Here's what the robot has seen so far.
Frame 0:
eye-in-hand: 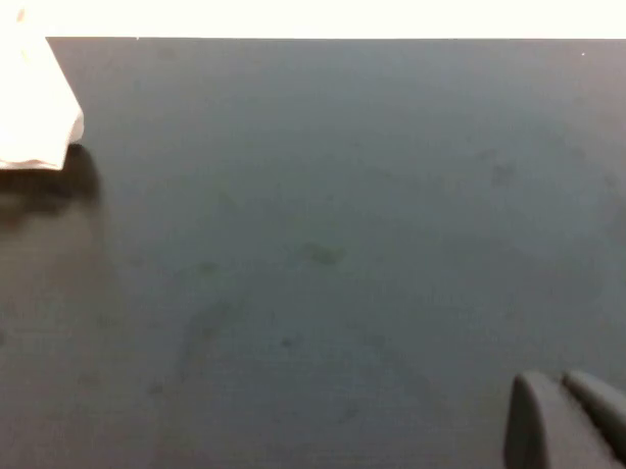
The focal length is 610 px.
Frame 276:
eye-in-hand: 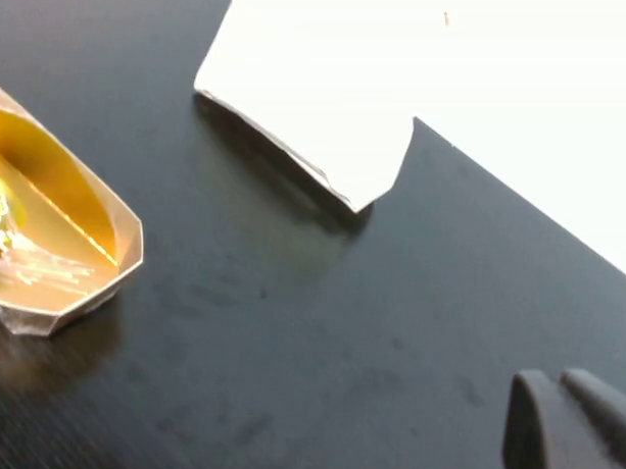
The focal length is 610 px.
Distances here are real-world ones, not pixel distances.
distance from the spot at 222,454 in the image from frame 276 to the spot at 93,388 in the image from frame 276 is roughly seventy-three millimetres
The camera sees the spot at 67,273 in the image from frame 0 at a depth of two hundred seventy-one millimetres.
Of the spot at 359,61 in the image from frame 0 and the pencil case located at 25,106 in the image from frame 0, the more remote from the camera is the spot at 359,61 in the image from frame 0.
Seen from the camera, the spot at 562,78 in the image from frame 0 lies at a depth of four hundred forty-nine millimetres.
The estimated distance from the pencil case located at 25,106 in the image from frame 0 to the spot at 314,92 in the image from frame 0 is one hundred seventy-three millimetres.
